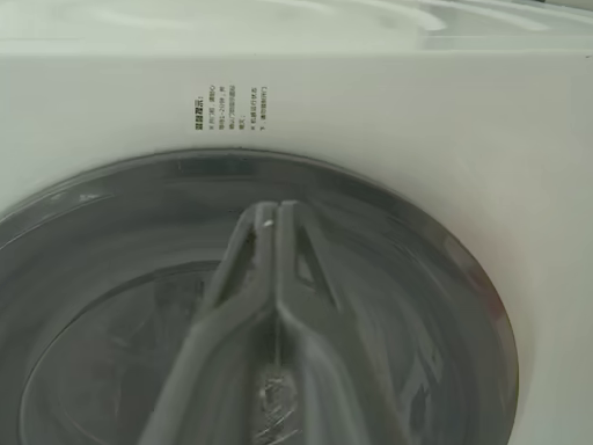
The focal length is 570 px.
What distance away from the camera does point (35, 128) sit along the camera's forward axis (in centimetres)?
37.7

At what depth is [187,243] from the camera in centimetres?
41.1

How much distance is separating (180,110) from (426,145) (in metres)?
0.18

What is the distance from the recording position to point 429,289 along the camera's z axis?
447 millimetres

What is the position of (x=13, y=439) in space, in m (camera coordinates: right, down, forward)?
(-0.237, 0.181, 0.477)

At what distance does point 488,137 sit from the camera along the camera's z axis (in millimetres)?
427

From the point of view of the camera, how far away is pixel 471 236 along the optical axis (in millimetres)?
455

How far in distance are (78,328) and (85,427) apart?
0.401 feet

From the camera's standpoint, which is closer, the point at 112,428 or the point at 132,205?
the point at 132,205

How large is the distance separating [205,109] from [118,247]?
4.53 inches

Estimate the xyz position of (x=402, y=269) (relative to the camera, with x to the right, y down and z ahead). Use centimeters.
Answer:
(8.1, 3.5, 43.8)

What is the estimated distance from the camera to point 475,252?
1.515 feet

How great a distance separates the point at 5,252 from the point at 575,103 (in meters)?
0.42

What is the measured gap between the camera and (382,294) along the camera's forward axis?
45.2 centimetres

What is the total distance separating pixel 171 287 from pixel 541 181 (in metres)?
0.30

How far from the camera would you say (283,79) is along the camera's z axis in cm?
38.9

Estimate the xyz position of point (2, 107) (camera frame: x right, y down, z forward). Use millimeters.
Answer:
(-193, -76, 370)

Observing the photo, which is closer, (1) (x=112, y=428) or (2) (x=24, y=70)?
(2) (x=24, y=70)

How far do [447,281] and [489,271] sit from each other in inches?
1.99

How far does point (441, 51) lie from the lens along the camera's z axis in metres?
0.40
